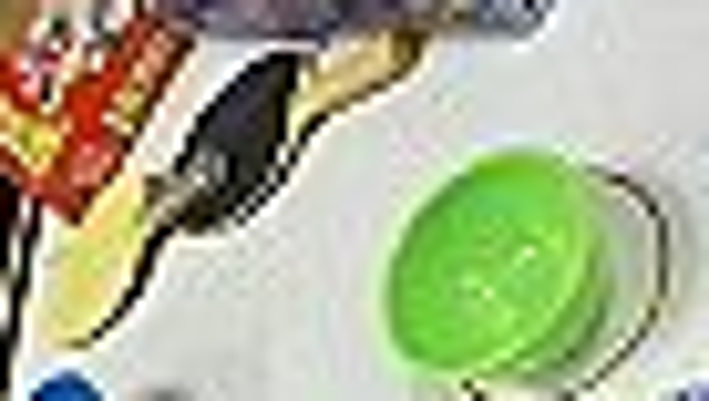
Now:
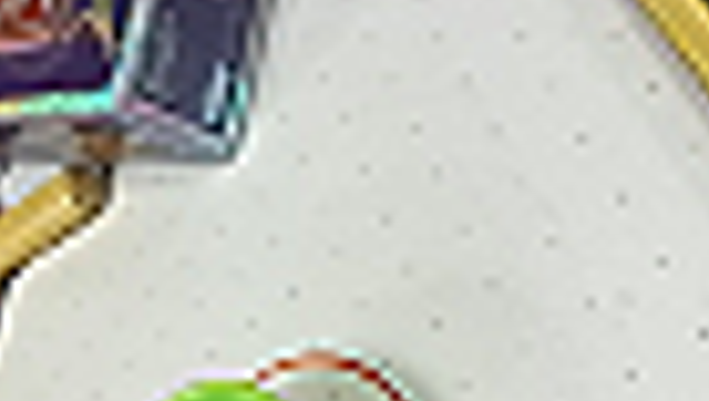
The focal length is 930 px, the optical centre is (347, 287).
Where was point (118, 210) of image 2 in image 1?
[423, 73]
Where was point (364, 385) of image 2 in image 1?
[618, 191]
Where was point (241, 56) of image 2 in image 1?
out of view
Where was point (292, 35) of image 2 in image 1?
out of view
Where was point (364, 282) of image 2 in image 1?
[633, 115]
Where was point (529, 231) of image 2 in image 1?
out of view
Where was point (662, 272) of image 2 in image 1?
out of view
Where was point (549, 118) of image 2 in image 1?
out of view
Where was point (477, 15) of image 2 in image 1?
out of view
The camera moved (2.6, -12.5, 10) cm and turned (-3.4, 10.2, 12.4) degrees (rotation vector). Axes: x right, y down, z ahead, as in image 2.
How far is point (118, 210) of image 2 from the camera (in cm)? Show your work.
Same point in image 1: (423, 73)
Lens distortion: small
Without the rotation = (423, 73) rotated by (3.4, -10.2, -12.4) degrees = (203, 19)
Parallax in y = 19 - 210 = -191 px
Pixels from centre = 19 - 287 = -268 px
Depth = (focal length * move down - pixels from centre * move ahead) / parallax = (930 * (-12.5) - (-268) * 10) / (-191) = (-11625 - (-2680)) / (-191) = -8945 / (-191) = 46.8 cm
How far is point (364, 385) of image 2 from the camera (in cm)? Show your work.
Same point in image 1: (618, 191)
Lens distortion: small
Without the rotation = (618, 191) rotated by (3.4, -10.2, -12.4) degrees = (417, 102)
Parallax in y = 102 - 385 = -283 px
Pixels from centre = 102 - 287 = -185 px
Depth = (focal length * move down - pixels from centre * move ahead) / parallax = (930 * (-12.5) - (-185) * 10) / (-283) = (-11625 - (-1850)) / (-283) = -9775 / (-283) = 34.5 cm
